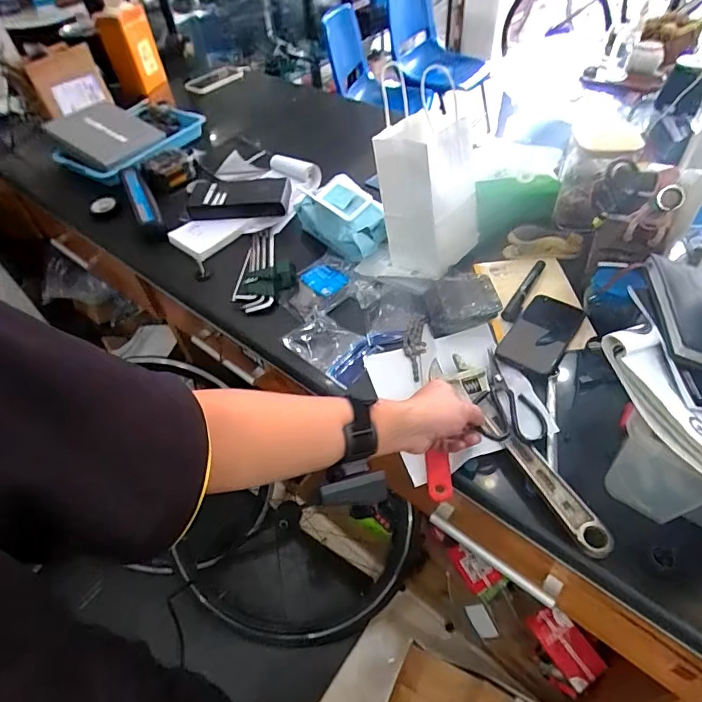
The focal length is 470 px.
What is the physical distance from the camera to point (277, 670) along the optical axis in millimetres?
1215

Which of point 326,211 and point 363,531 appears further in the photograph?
point 363,531

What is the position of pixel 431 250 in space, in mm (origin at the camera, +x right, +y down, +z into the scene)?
(135, -168, 787)

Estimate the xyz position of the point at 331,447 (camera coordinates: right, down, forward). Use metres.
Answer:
(-0.019, 0.091, 0.445)

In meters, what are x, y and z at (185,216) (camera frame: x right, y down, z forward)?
(-0.339, -0.276, 0.965)

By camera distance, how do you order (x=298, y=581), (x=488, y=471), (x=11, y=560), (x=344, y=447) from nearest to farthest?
(x=11, y=560), (x=344, y=447), (x=488, y=471), (x=298, y=581)

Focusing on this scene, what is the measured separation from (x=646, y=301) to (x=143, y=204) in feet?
2.996

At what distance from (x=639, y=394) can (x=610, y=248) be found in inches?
14.17

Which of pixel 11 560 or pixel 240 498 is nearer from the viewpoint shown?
pixel 11 560

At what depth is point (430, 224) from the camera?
2.457 ft

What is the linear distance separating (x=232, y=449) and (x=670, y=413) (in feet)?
1.304

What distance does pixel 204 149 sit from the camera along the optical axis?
46.17 inches

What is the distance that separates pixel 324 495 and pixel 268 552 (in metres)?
1.089

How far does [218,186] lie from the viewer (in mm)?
972

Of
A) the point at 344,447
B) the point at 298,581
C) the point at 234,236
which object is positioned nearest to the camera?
the point at 344,447

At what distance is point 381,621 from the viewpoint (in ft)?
4.097

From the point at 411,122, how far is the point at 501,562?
2.240ft

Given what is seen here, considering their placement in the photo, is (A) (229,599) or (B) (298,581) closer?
(A) (229,599)

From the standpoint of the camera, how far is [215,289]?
0.838m

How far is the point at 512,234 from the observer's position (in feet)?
2.697

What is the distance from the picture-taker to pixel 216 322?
2.667ft

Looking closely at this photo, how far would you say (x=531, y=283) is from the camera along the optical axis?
0.791 m

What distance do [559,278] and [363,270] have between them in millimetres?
335
